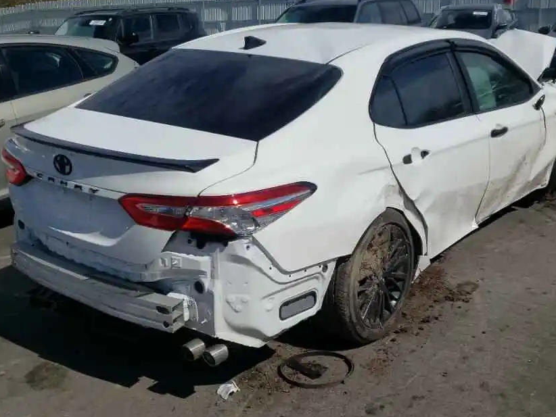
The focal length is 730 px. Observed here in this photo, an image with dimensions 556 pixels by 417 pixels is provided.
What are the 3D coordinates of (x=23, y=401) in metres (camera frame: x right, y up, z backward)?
(-1.27, -0.97, -3.72)

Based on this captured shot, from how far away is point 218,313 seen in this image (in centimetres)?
328

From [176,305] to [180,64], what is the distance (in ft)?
5.81

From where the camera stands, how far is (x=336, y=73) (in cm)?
395

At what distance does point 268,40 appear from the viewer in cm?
453

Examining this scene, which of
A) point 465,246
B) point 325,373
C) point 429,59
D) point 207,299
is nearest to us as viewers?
point 207,299

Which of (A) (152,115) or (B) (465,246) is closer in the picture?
(A) (152,115)

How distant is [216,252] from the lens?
3213 mm

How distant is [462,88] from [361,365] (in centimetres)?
198

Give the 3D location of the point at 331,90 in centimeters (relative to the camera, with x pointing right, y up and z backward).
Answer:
(29, 62, -384)

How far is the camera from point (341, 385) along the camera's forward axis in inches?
146

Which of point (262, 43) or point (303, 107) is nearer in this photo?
point (303, 107)

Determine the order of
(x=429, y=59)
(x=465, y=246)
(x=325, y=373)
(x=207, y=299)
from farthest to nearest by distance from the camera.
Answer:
(x=465, y=246) → (x=429, y=59) → (x=325, y=373) → (x=207, y=299)

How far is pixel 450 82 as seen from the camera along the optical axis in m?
4.65

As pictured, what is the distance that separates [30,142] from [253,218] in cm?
143

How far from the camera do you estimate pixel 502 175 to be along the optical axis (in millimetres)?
5031

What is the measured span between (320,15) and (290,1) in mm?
12998

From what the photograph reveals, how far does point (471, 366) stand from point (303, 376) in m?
0.90

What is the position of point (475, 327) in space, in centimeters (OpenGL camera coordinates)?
(117, -71, -428)

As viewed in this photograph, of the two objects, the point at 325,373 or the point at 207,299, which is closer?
the point at 207,299

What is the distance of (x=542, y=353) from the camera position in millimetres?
3945

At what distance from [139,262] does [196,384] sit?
0.80m

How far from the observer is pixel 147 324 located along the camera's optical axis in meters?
3.35
